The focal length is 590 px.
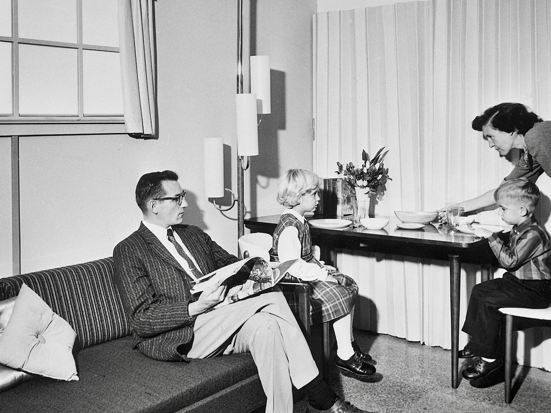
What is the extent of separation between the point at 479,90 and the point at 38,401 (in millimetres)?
3149

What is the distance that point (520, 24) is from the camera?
3.70 m

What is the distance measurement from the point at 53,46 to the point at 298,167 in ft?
7.18

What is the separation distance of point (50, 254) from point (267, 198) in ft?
5.85

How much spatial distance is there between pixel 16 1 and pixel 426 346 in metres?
3.30

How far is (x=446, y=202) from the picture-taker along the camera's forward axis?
4.07m

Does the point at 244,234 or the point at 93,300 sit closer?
the point at 93,300

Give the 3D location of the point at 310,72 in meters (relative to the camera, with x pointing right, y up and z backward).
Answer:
(0.28, 1.07, -4.73)

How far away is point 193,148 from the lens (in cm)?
379

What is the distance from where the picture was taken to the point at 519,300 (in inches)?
125

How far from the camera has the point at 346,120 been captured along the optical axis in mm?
4536

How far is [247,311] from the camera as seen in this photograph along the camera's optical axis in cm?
276

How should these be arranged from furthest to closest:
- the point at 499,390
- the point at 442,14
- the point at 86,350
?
the point at 442,14 → the point at 499,390 → the point at 86,350

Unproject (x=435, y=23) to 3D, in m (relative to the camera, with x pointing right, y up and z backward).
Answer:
(1.10, 1.26, -4.05)

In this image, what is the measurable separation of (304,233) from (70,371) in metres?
1.48

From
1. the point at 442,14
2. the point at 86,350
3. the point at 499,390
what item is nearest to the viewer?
the point at 86,350

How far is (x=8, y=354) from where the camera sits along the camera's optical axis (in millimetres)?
2334

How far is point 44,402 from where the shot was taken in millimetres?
2229

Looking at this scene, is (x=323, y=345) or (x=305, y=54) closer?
(x=323, y=345)

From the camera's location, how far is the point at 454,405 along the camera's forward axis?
10.3 feet

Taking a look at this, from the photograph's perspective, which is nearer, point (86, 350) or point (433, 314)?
point (86, 350)

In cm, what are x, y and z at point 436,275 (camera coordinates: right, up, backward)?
(113, -48, -412)

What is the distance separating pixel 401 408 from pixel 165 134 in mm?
2066
